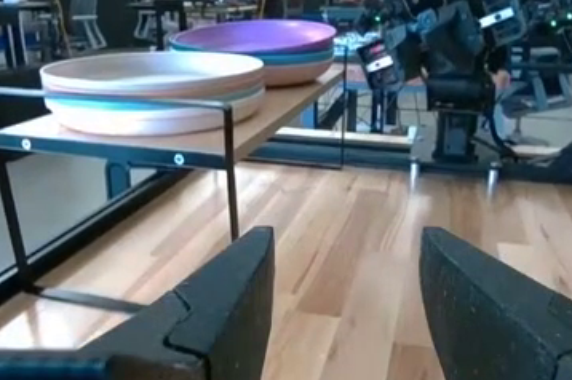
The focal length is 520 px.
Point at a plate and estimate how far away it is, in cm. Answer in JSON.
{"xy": [266, 35], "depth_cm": 69.7}
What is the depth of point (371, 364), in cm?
36.6
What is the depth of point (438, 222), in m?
0.592
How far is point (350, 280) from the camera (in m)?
0.474
